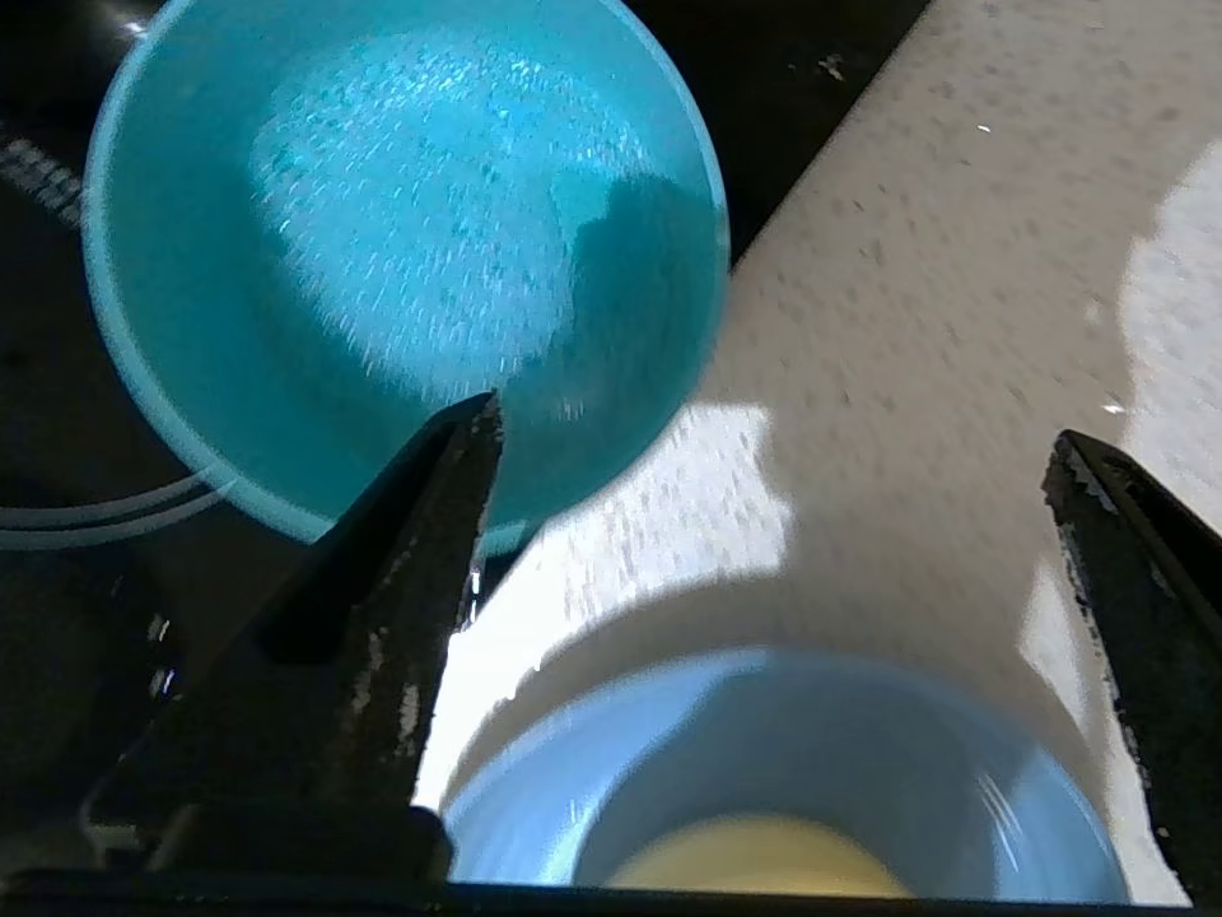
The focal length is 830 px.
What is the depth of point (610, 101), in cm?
17.7
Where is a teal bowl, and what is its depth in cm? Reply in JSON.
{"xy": [410, 227], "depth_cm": 18.7}
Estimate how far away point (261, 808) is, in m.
0.06
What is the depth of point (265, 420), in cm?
17.0
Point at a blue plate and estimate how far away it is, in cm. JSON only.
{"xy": [829, 740], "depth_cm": 22.4}
